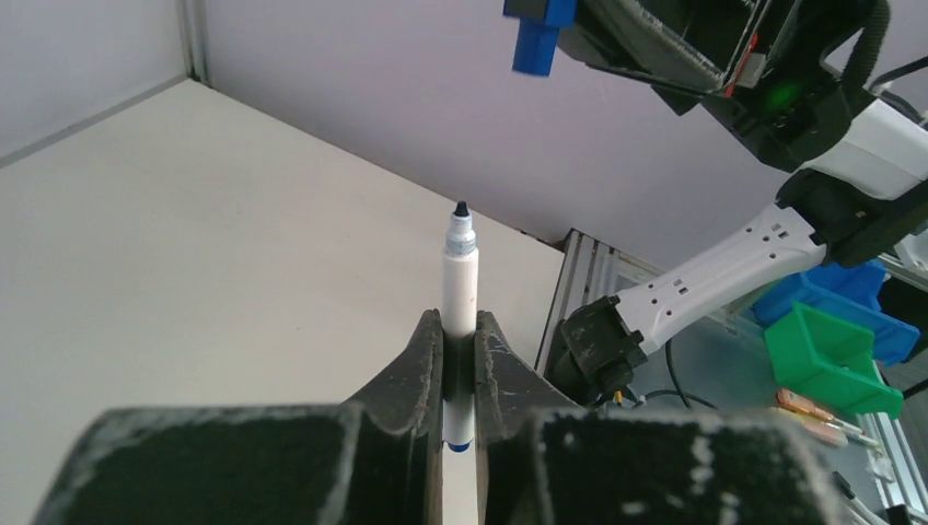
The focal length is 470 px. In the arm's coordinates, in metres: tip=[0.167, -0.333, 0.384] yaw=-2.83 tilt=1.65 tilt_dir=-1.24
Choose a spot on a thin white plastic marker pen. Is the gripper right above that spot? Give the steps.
Thin white plastic marker pen: at (462, 256)
Spot straight below the gripper: below the image
Offset right in the image ≈ -0.010 m
Offset up in the image ≈ -0.011 m (as if seen from straight overhead; perspective puts the point's pixel above the landing spot)
Image right, in the arm's axes = (cos(yaw), sin(yaw)) = (cos(-2.83), sin(-2.83)) = (-0.952, -0.307)
Image up, in the arm's axes = (-sin(yaw), cos(yaw)) = (0.307, -0.952)
Move = offset right × image right + offset up × image up = -0.010 × (-0.952, -0.307) + (-0.011) × (0.307, -0.952) = (0.006, 0.014) m
Goal = tip + move = (0.167, -0.333) + (0.006, 0.014) = (0.173, -0.319) m
Distance to move = √(0.006² + 0.014²) = 0.015 m
Lined up (within 0.02 m)? 0.015 < 0.02, so yes
